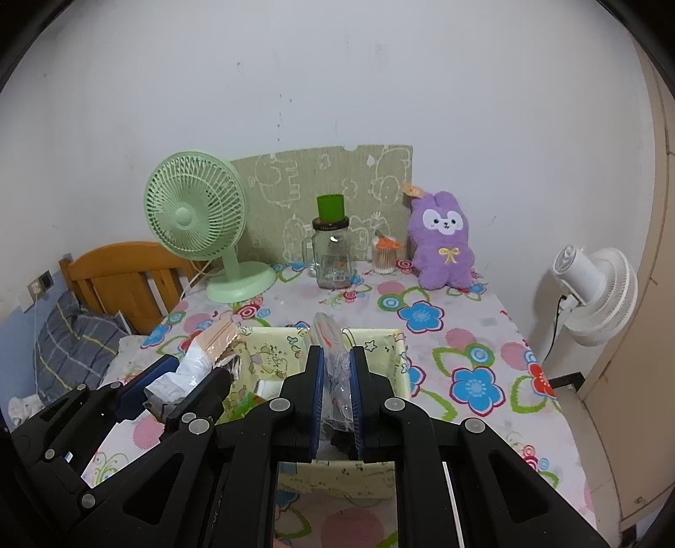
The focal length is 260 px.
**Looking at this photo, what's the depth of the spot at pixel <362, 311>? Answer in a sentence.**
The spot at pixel <362, 311> lies at roughly 46.8 centimetres from the camera.

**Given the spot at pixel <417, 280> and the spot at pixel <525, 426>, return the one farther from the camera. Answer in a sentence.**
In terms of distance to the camera, between the spot at pixel <417, 280> and the spot at pixel <525, 426> the larger belongs to the spot at pixel <417, 280>.

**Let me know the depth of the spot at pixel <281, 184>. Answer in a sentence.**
In camera coordinates, the spot at pixel <281, 184> has a depth of 57.8 centimetres.

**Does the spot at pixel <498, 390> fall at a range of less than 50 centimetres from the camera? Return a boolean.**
true

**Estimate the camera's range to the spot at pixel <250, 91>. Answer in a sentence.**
The camera is separated from the spot at pixel <250, 91> by 45.4 centimetres.

